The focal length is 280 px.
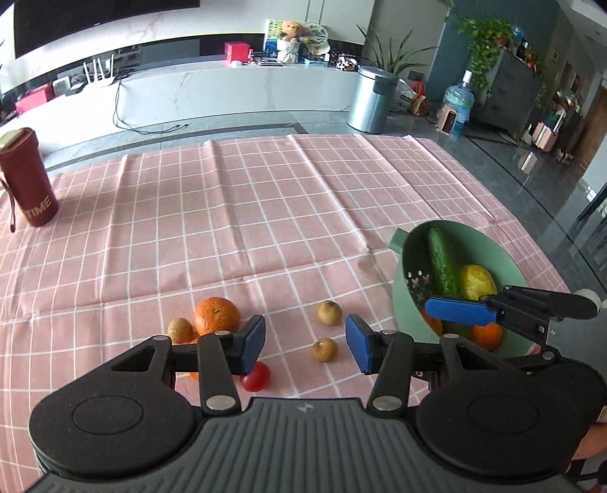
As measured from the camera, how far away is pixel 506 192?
1.52 metres

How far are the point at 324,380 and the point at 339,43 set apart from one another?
6.918ft

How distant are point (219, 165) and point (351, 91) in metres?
1.64

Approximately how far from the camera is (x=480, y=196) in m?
0.56

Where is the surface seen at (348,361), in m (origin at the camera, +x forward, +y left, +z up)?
(0.276, -0.045, -0.112)

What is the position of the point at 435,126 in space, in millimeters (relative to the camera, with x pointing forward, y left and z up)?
(2017, -1092, 1059)

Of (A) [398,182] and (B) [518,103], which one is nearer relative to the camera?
(A) [398,182]

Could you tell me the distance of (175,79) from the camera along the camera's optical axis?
1.22m

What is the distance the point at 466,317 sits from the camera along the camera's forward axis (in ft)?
0.58

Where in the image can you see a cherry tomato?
[257,377]

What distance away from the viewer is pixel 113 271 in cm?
29.3

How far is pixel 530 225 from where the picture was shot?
52.46 inches

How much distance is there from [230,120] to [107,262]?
1431 mm

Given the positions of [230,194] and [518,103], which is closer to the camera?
[230,194]

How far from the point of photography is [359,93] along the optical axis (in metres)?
1.47

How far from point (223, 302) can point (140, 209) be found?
23.1 centimetres

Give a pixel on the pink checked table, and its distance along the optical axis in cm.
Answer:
(266, 212), 40.2 cm

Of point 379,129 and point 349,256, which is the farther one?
point 379,129

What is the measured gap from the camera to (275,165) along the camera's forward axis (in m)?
0.49
